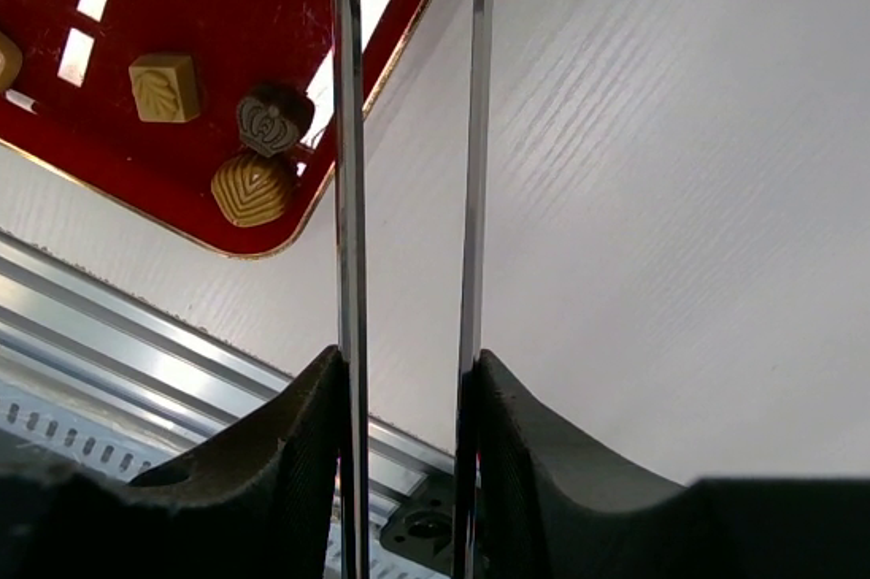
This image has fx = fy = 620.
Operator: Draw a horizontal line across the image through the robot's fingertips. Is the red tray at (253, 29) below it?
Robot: No.
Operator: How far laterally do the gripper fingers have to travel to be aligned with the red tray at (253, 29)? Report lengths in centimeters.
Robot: That's 5.9 cm left.
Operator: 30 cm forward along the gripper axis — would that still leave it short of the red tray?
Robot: No
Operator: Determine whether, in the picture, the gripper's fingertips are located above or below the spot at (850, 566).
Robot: The gripper's fingertips appear above the spot at (850, 566) in the picture.
